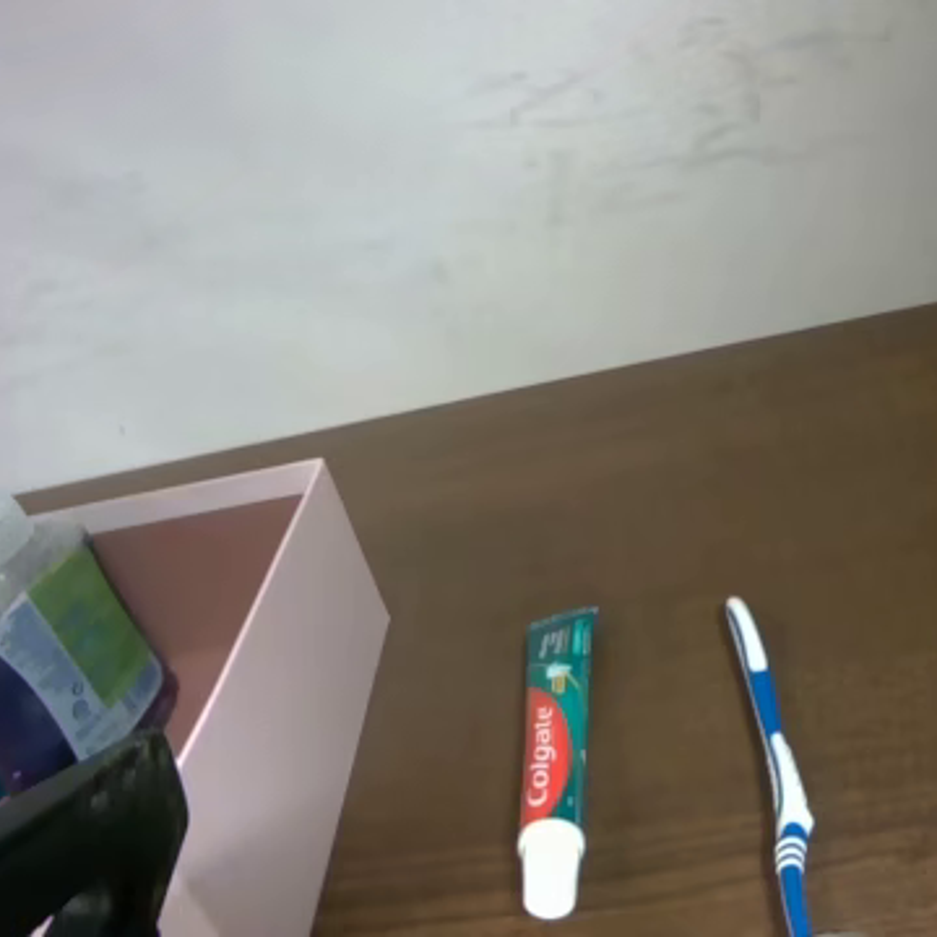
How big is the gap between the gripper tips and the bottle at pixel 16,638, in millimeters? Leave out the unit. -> 298
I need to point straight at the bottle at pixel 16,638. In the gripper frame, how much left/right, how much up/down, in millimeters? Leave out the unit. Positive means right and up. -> -209, -114
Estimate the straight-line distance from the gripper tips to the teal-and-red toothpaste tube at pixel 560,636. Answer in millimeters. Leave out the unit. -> 265
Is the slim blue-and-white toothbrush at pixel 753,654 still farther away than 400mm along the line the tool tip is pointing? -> Nope
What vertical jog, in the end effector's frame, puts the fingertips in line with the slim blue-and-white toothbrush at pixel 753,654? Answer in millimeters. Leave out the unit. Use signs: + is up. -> -129
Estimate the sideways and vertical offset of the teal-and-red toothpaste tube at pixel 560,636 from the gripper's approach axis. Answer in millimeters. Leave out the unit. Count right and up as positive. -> -12, -143
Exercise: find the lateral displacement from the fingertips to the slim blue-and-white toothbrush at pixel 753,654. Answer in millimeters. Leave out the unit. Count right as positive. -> 63
